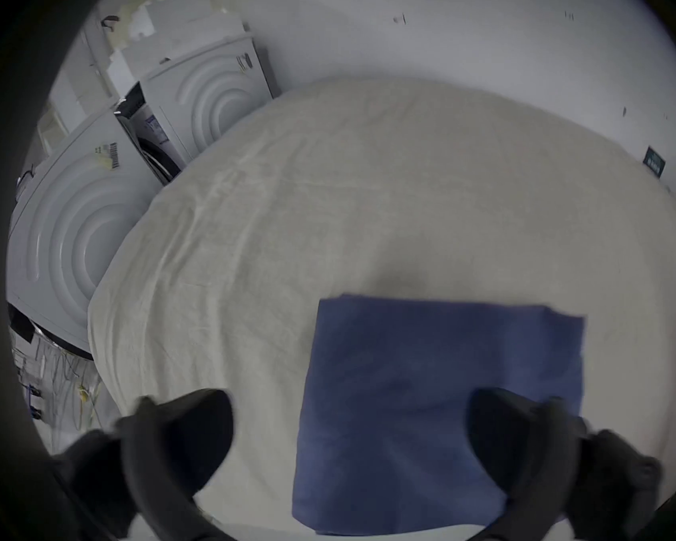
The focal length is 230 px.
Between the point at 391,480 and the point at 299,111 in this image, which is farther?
the point at 299,111

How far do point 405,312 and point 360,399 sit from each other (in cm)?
8.1

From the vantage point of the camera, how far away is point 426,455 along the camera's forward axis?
4.81 inches

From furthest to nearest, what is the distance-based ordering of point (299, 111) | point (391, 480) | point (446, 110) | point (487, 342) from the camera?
1. point (299, 111)
2. point (446, 110)
3. point (487, 342)
4. point (391, 480)

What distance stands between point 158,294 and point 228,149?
15.33 inches

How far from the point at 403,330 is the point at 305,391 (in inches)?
3.82

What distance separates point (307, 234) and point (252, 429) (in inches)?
8.49

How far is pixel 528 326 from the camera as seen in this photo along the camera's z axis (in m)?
0.15

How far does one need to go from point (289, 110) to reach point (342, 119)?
0.734ft

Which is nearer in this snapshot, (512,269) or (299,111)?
(512,269)

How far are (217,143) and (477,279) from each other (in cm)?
69.7

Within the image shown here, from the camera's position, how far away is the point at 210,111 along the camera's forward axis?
23.96 inches

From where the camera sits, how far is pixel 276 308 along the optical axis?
222 mm

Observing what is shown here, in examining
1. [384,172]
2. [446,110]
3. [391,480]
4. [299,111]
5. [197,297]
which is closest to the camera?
[391,480]

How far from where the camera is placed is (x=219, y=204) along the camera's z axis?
34.2cm

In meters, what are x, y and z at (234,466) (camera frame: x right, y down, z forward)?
(-0.101, 0.179, 0.143)

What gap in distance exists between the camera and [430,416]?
13.9 centimetres

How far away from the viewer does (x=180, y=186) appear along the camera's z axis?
1.434 ft

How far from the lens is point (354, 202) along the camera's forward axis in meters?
0.28

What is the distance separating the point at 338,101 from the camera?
522 mm

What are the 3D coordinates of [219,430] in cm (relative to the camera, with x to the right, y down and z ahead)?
(-4.8, 6.2, 6.6)

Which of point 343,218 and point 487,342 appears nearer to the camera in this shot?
point 487,342

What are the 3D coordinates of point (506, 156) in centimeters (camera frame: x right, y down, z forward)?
(28.5, -20.1, 28.5)
